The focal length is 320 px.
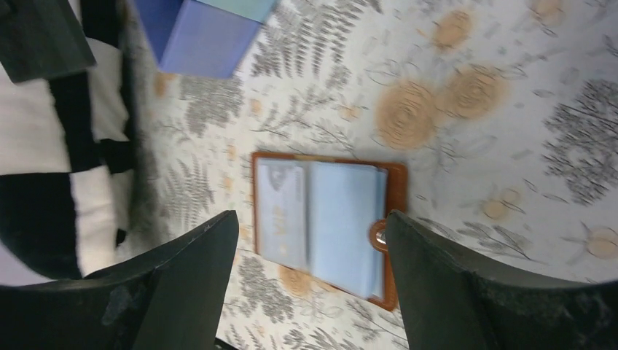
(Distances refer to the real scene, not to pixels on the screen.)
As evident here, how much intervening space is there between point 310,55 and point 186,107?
210 mm

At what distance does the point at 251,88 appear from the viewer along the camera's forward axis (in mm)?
307

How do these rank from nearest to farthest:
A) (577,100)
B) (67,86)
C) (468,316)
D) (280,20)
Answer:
(468,316) → (577,100) → (280,20) → (67,86)

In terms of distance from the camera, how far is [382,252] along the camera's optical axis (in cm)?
21.1

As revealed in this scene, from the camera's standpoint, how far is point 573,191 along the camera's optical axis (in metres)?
0.15

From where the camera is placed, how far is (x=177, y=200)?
1.421 feet

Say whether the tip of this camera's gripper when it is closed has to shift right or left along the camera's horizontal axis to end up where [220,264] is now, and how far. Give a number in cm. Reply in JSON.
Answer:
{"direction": "left", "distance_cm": 3.5}

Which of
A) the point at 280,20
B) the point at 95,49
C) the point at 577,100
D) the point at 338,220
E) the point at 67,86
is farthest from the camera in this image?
the point at 95,49

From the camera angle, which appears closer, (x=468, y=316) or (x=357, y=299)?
(x=468, y=316)

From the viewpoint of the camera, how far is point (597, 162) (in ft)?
0.48

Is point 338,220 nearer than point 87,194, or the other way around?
point 338,220

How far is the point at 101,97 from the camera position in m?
0.43

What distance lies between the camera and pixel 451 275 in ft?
0.26

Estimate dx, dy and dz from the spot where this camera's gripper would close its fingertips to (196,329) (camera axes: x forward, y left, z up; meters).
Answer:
(-0.050, 0.036, -0.030)

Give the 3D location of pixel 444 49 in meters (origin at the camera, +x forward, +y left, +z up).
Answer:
(0.187, -0.079, 0.077)

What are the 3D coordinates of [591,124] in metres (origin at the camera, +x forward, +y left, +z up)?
(0.147, -0.132, 0.026)

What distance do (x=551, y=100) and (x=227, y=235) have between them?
169mm

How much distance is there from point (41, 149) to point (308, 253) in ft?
1.20

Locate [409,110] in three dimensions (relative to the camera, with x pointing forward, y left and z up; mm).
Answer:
(205, -63, 44)

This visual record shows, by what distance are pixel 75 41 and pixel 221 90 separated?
0.14 m

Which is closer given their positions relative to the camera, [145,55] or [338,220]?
[338,220]

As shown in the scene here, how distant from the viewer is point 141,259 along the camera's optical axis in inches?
3.48

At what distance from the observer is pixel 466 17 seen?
17.7cm

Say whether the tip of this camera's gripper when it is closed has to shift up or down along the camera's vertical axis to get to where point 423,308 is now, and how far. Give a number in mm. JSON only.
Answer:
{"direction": "down", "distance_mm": 23}

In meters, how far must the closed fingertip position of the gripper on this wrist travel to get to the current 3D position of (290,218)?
0.12

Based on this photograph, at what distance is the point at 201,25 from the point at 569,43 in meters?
0.24

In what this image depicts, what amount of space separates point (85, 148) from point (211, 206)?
18.6 cm
